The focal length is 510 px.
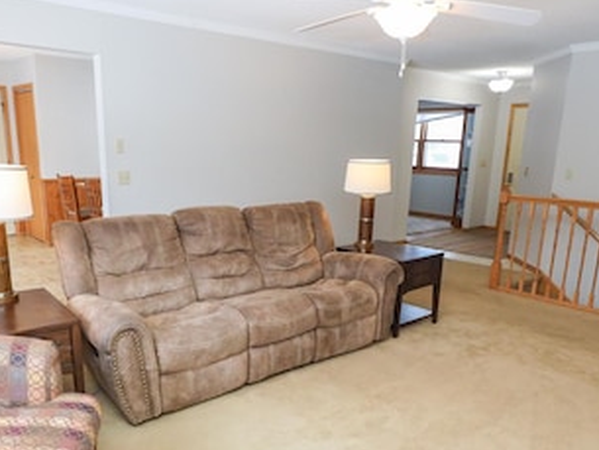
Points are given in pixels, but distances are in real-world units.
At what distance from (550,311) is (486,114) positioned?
467cm

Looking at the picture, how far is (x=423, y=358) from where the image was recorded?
3240 millimetres

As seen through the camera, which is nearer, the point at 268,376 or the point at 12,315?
the point at 12,315

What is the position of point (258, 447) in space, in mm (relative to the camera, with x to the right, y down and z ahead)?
(-190, 999, 2210)

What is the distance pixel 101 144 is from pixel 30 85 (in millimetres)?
3027

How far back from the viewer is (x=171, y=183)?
428cm

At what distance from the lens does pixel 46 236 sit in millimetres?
6244

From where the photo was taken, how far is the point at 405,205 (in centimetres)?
679

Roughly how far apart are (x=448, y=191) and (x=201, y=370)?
711cm

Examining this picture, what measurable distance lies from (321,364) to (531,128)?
4447mm

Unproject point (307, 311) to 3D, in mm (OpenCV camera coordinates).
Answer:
(36, 512, 2950)

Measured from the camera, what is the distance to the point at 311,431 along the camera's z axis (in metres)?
2.36

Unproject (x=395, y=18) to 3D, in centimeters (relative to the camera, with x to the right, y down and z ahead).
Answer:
(40, -87, 232)

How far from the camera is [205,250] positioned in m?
3.12

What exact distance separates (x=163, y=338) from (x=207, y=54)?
2777mm

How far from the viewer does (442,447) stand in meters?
2.28

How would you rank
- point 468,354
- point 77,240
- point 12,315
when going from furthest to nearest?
point 468,354, point 77,240, point 12,315

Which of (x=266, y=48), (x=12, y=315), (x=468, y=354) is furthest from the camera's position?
(x=266, y=48)

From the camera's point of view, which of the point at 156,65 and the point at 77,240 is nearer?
the point at 77,240

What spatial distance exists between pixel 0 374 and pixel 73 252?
106 cm

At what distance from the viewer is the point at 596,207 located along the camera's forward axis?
4289 millimetres

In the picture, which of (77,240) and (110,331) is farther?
(77,240)

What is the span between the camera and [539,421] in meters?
2.54
